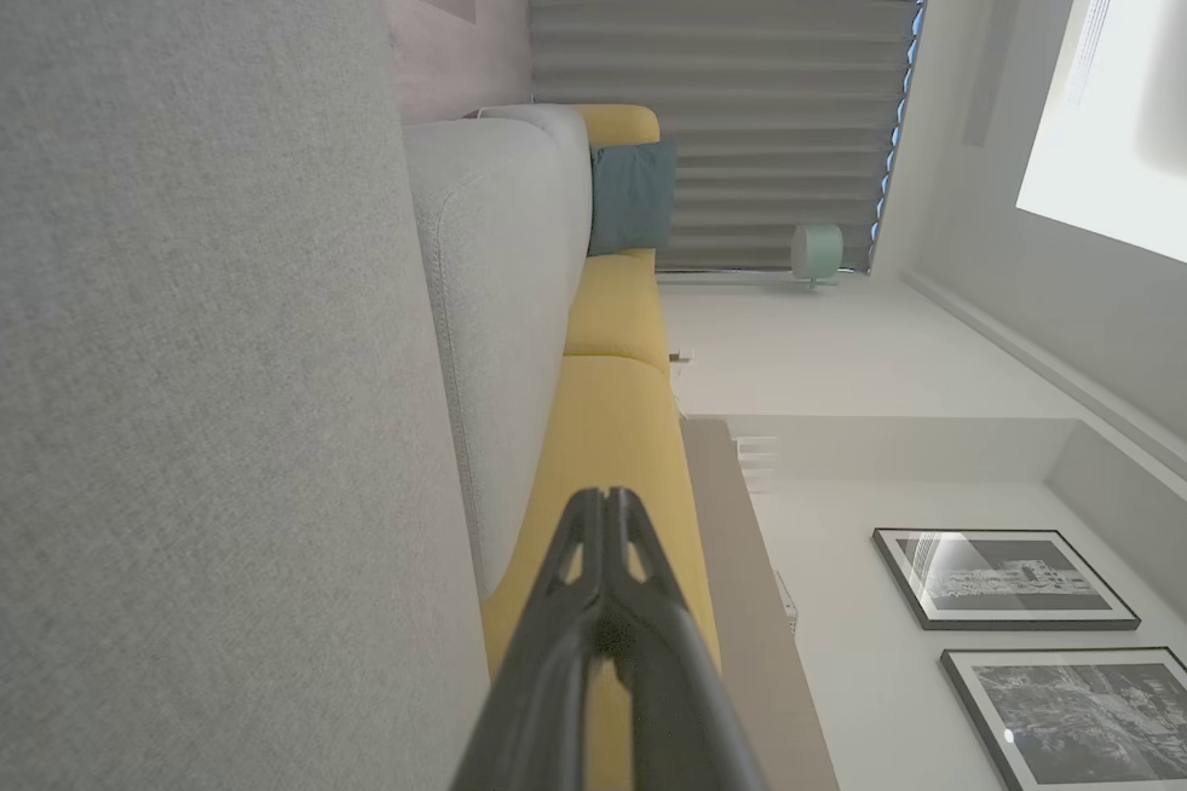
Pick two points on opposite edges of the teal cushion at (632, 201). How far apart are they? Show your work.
Actual size ≈ 43.2 cm
Edge pixels: (631, 248), (634, 146)
Apparent size = √((634 − 631)² + (248 − 146)²) = 102 px
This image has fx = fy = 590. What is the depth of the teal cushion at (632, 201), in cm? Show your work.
Distance from the camera = focal length × actual size ÷ apparent size = 590 × 43.2 ÷ 102 = 249.9 cm
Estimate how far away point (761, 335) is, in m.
2.794
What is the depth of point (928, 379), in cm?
238.6
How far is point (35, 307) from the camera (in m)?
0.129
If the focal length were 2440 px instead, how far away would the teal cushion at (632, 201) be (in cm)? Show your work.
Distance from the camera = focal length × actual size ÷ apparent size = 2440 × 43.2 ÷ 102 = 1033.4 cm
